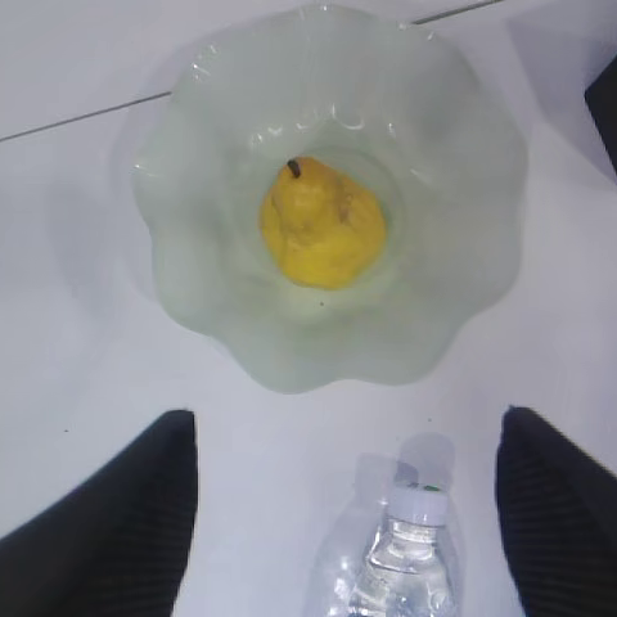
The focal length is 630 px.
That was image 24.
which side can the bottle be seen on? Right
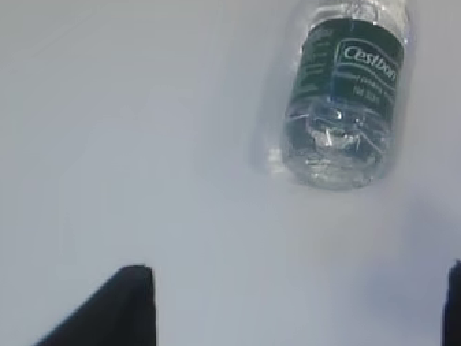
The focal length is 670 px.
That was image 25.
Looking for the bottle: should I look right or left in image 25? Right
